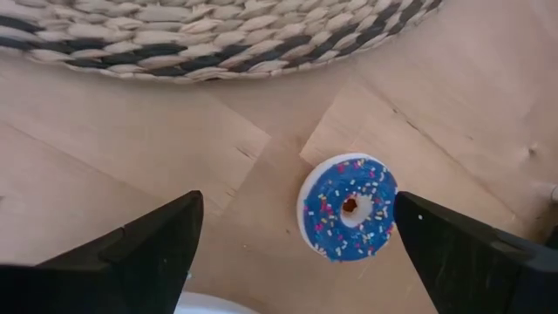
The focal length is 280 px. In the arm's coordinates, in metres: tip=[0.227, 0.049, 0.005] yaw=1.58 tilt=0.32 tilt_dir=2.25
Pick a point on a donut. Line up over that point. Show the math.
Donut: pixel (347, 193)
Going straight down, the gripper lands at: (289, 187)
Error right in the picture: about 0.022 m
Error up in the picture: about 0.000 m
Picture right, in the arm's axes = (cos(yaw), sin(yaw)) = (cos(1.58), sin(1.58)) = (-0.009, 1.000)
Picture up, in the arm's axes = (-sin(yaw), cos(yaw)) = (-1.000, -0.009)
Move = error right * picture right + error up * picture up = 0.022 * (-0.009, 1.000) + 0.000 * (-1.000, -0.009) = (0.000, 0.022) m
Target = tip + move = (0.227, 0.049) + (0.000, 0.022) = (0.227, 0.071) m
Length of the move = sqrt(0.000^2 + 0.022^2) = 0.022 m
Lined up already (within 0.02 m)? 0.022 >= 0.02, so no
